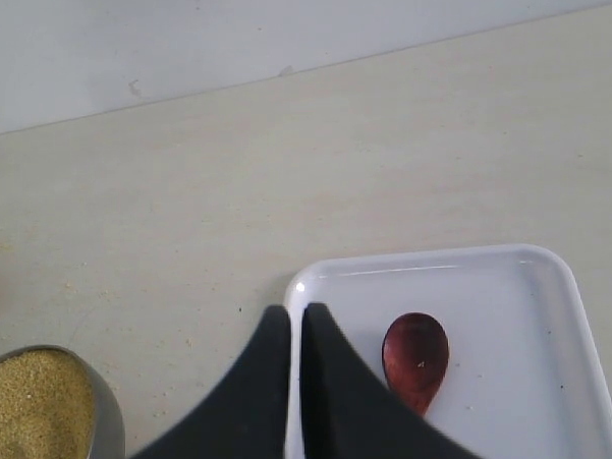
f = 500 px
From where the camera sits, does the spoon located at (413, 359) lie nearer than the spot at (277, 345)?
Options: Yes | No
Answer: No
Is distance camera to the tray located at (503, 290) smaller than 20 cm?
Options: Yes | No
Answer: No
what depth is the spot at (286, 212) at
Options: 46 cm | 84 cm
Answer: 46 cm
How distant is the tray located at (503, 290) from the spot at (215, 151)?
Options: 138 cm | 68 cm | 34 cm
Answer: 34 cm
